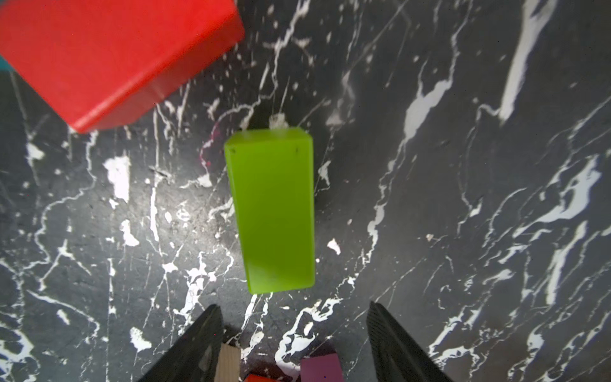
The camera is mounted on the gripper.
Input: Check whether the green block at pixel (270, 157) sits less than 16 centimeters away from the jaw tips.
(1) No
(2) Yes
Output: (2)
